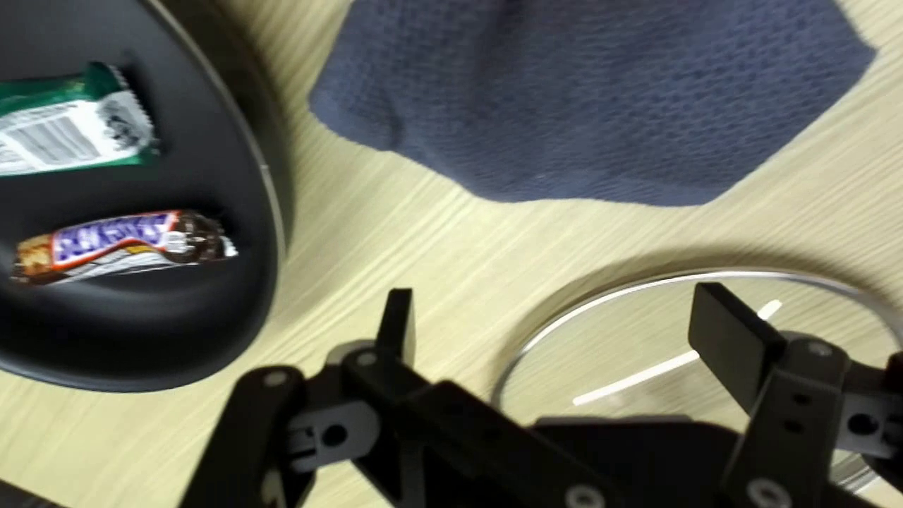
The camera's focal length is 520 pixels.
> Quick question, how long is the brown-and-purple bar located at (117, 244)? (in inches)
approx. 5.1 in
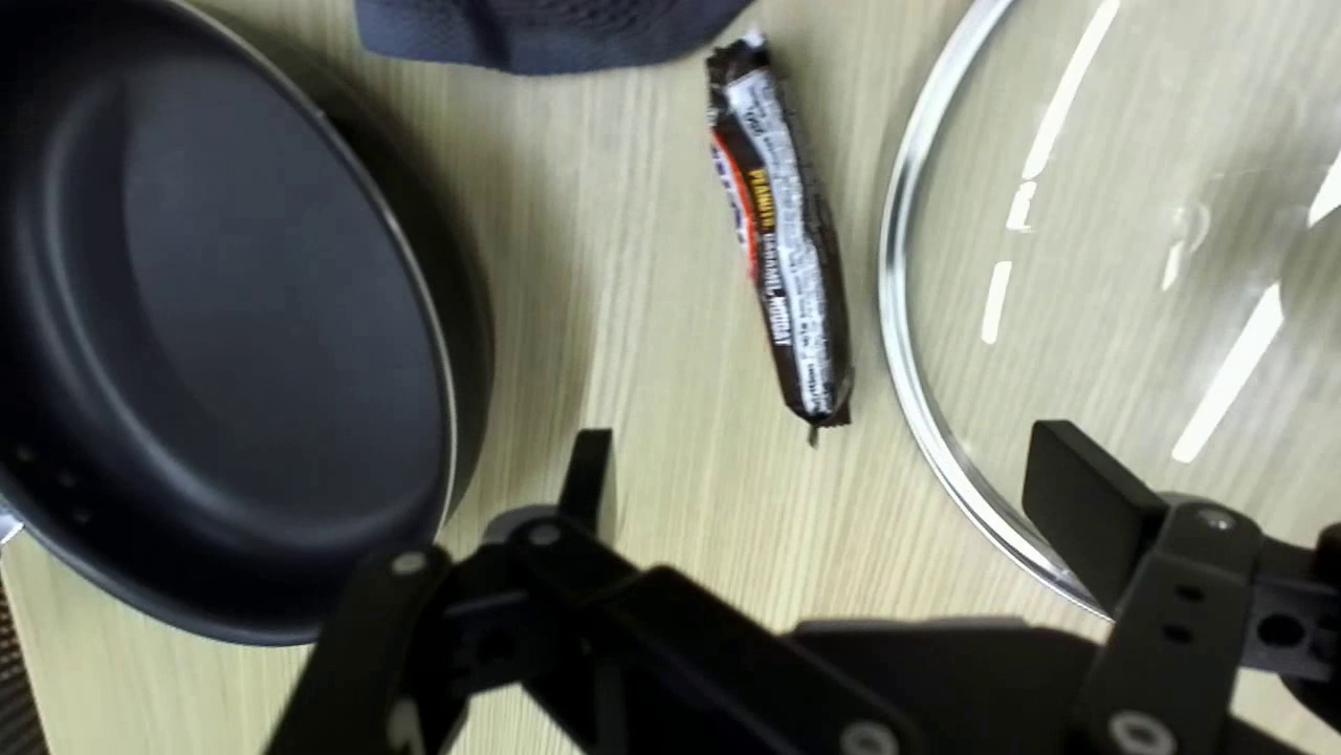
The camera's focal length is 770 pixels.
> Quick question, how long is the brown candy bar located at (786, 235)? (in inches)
approx. 5.3 in
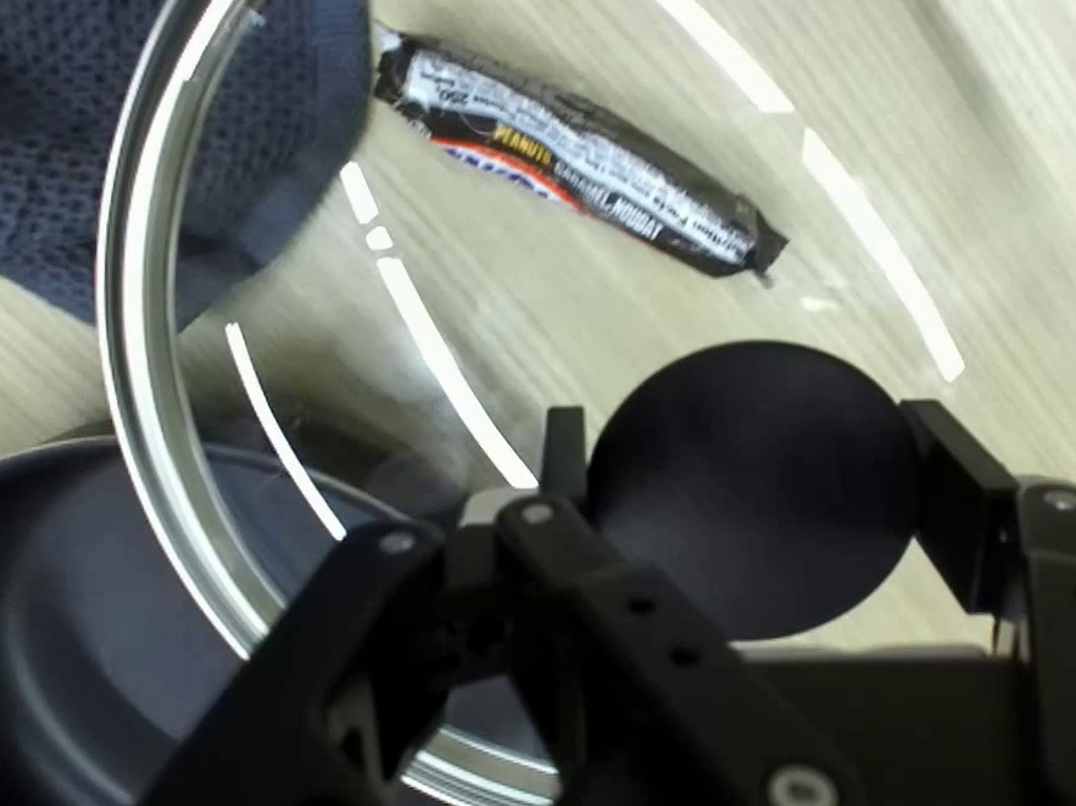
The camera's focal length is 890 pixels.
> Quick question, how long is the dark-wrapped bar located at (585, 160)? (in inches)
approx. 5.4 in
